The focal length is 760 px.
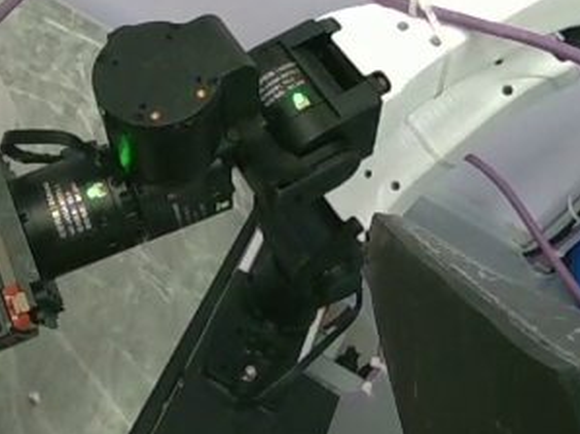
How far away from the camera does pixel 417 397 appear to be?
0.12 m

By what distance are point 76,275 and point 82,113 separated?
0.20 meters

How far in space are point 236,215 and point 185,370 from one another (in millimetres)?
186

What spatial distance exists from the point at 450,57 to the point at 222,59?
0.501 feet

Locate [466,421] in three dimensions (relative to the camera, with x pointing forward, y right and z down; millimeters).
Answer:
(105, 22, 26)

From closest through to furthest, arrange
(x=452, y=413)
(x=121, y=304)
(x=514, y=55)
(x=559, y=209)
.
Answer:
(x=452, y=413) < (x=514, y=55) < (x=121, y=304) < (x=559, y=209)

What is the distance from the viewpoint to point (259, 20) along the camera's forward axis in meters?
0.84

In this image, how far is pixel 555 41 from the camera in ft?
1.42

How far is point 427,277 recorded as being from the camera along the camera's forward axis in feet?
0.39

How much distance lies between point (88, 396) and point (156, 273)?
13.3 cm

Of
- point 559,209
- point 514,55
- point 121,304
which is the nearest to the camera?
point 514,55

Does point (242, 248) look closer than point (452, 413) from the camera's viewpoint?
No

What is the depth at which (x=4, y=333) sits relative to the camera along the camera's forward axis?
1.136 ft

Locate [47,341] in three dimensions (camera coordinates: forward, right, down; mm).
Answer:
(584, -189, 97)

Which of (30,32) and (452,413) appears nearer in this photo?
(452,413)

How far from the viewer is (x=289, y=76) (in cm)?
39.5

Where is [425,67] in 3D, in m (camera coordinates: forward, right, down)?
(0.408, 0.070, -0.079)

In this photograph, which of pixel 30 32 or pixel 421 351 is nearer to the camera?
pixel 421 351

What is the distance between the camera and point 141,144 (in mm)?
323

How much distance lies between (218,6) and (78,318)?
0.41m

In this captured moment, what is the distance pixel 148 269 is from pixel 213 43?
37.4cm

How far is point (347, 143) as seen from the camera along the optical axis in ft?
1.32

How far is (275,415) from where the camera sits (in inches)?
24.91
